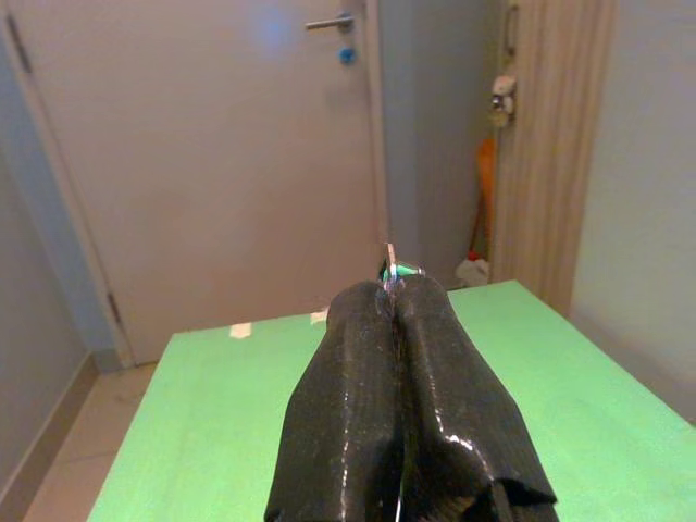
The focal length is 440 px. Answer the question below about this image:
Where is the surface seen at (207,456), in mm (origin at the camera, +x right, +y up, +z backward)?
(-155, -206, -473)

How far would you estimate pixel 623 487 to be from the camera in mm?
397

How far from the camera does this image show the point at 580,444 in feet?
1.455

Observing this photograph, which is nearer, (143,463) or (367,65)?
(143,463)

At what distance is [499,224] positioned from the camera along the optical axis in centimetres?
106.1

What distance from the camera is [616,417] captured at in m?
0.472

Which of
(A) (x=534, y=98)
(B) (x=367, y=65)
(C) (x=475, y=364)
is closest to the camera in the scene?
(C) (x=475, y=364)

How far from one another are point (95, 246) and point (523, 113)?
1116mm

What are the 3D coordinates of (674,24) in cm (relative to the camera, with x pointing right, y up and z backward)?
(33.7, 25.1, -46.2)

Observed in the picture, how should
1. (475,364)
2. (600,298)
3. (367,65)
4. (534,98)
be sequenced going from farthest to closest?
(367,65), (534,98), (600,298), (475,364)

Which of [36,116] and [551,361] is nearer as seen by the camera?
[551,361]

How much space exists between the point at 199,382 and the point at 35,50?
0.918 meters

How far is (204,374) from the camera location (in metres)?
0.604

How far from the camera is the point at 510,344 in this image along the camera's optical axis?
0.610 meters

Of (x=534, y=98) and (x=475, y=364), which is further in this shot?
(x=534, y=98)

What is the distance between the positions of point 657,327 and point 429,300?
1.871 ft

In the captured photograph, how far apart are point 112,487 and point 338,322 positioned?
489 millimetres

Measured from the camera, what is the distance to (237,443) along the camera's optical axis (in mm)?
486

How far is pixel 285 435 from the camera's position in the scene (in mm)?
64

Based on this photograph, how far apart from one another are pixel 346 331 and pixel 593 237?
639 mm

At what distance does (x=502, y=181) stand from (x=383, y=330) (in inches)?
40.28

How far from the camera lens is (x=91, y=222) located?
1.165 metres

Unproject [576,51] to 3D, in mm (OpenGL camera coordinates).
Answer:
(382, 361, -749)
